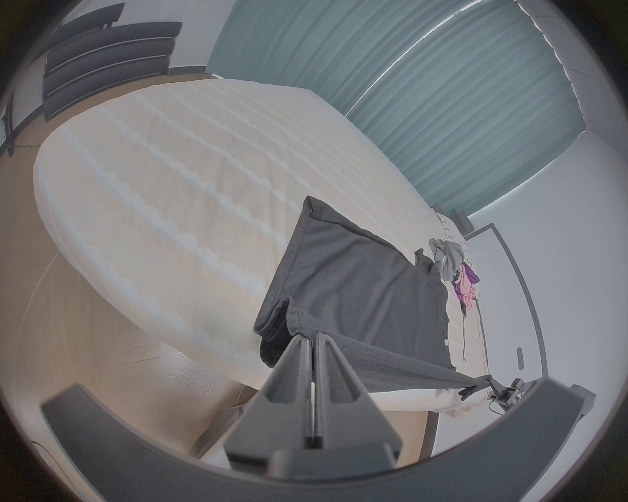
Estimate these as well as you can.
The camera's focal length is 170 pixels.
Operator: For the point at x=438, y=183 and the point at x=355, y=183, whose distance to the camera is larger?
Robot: The point at x=438, y=183.
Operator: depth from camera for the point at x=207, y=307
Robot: Around 147 mm.
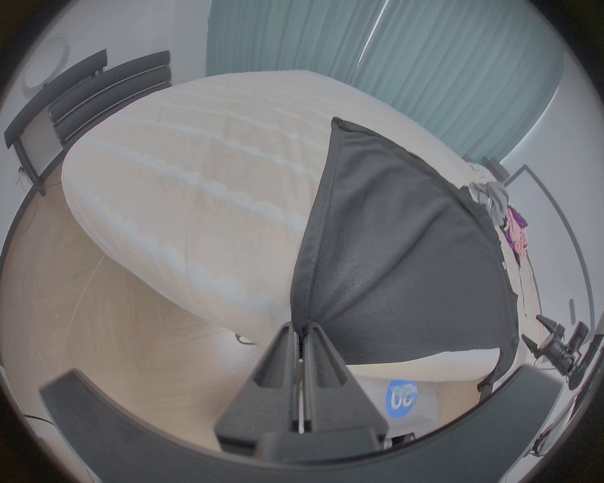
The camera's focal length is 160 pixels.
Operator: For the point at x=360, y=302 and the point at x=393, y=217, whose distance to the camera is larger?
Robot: The point at x=393, y=217.
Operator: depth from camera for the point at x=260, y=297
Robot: Around 115 mm.
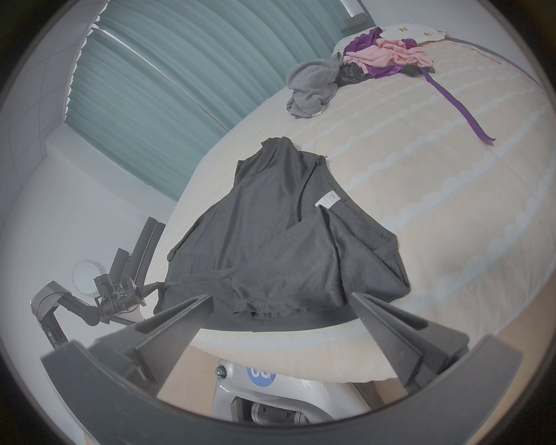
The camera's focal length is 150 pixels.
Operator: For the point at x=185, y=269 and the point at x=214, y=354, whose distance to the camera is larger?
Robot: The point at x=185, y=269.
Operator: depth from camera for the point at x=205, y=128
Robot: Around 1469 mm.
